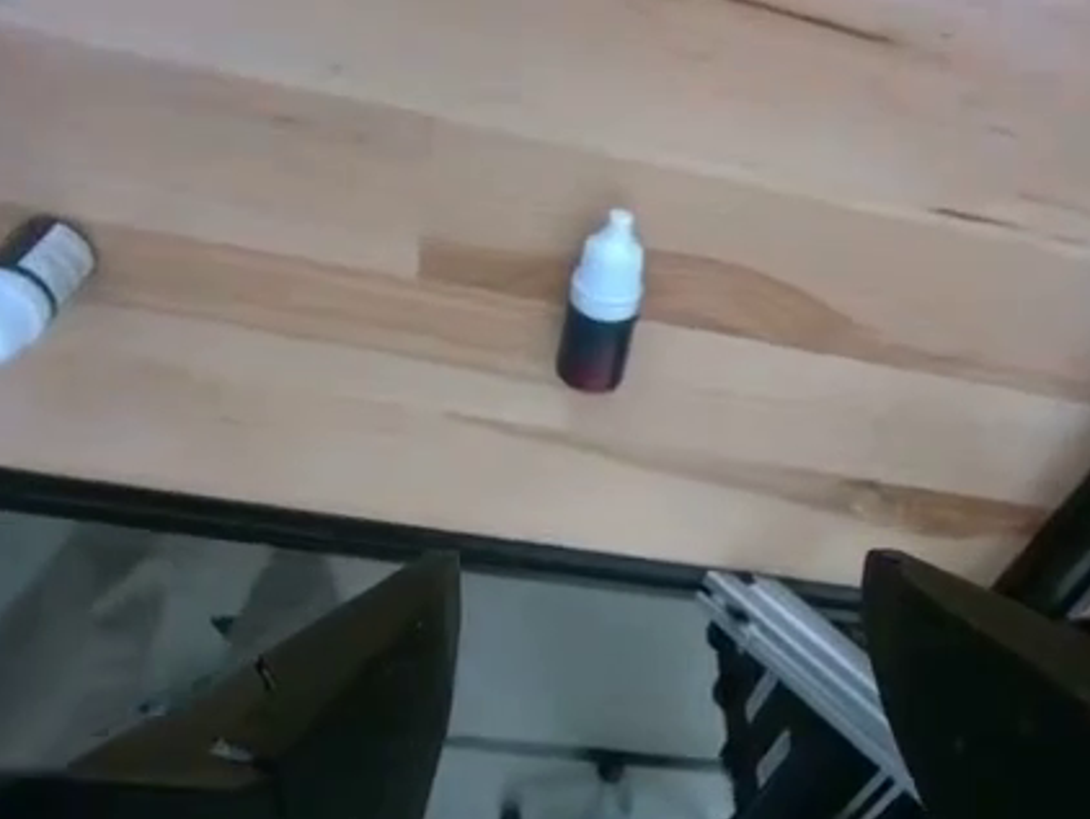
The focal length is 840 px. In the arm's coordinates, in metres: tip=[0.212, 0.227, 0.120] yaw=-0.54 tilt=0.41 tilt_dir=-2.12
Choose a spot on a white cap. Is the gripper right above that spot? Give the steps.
White cap: pixel (608, 285)
Going straight down, the gripper lands at: (646, 160)
Error right in the picture ≈ -0.009 m
Error up in the picture ≈ -0.025 m
Picture right, in the arm's axes = (cos(yaw), sin(yaw)) = (cos(-0.54), sin(-0.54)) = (0.858, -0.514)
Picture up, in the arm's axes = (-sin(yaw), cos(yaw)) = (0.514, 0.858)
Move = error right × picture right + error up × picture up = -0.009 × (0.858, -0.514) + (-0.025) × (0.514, 0.858) = (-0.021, -0.017) m
New position = tip + move = (0.212, 0.227) + (-0.021, -0.017) = (0.191, 0.210) m
Distance to move = √((-0.021)² + (-0.017)²) = 0.027 m
Lined up (within 0.02 m)? 0.027 ≥ 0.02, so no
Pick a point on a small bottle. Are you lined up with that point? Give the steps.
Small bottle: pixel (32, 272)
Going straight down, the gripper lands at: (646, 160)
Error right in the picture ≈ -0.143 m
Error up in the picture ≈ -0.016 m
Picture right, in the arm's axes = (cos(yaw), sin(yaw)) = (cos(-0.54), sin(-0.54)) = (0.858, -0.514)
Picture up, in the arm's axes = (-sin(yaw), cos(yaw)) = (0.514, 0.858)
Move = error right × picture right + error up × picture up = -0.143 × (0.858, -0.514) + (-0.016) × (0.514, 0.858) = (-0.131, 0.060) m
New position = tip + move = (0.212, 0.227) + (-0.131, 0.060) = (0.081, 0.287) m
Distance to move = √((-0.131)² + 0.060²) = 0.144 m
Lined up (within 0.02 m)? 0.144 ≥ 0.02, so no
